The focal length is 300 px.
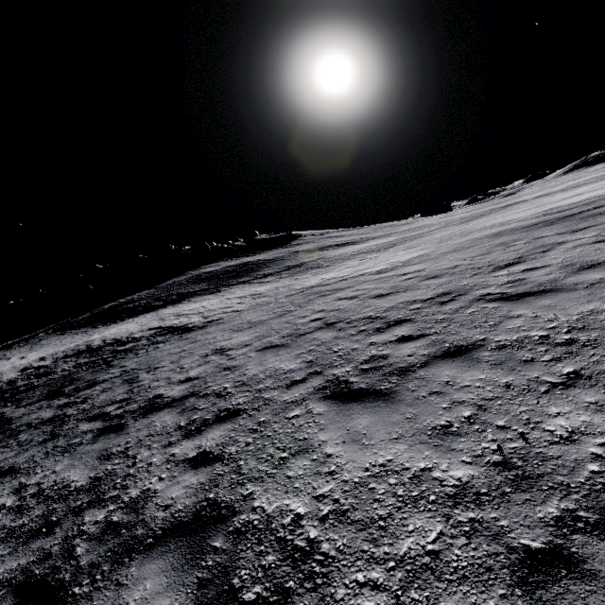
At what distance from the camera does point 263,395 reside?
5.65m

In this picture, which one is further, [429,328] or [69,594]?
[429,328]

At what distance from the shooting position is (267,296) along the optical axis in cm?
2102

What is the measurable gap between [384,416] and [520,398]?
4.97 ft

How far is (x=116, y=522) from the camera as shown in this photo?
3.80m

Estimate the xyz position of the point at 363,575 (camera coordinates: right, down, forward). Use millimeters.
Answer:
(451, 2016, 2236)

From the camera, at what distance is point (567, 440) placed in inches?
105

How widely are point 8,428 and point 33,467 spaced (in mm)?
5523

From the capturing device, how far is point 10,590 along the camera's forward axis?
3.41 meters

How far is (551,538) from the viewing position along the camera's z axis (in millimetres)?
2031

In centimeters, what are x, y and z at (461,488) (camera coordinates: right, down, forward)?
(136, 159, 259)

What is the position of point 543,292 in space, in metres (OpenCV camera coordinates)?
(4.63, -0.19, 5.82)

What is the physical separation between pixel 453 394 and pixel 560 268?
5.20 meters

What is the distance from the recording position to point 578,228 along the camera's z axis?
10133 mm

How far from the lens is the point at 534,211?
1956 cm

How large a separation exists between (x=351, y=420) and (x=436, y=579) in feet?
6.62

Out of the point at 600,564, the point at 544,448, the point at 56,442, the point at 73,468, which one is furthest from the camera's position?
the point at 56,442

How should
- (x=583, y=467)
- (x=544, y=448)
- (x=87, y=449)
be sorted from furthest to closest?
(x=87, y=449)
(x=544, y=448)
(x=583, y=467)

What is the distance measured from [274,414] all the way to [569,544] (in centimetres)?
362

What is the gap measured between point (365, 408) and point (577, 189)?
35.3m

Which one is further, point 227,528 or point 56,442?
point 56,442

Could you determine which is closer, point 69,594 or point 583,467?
point 583,467

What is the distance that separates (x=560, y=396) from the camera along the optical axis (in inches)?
125
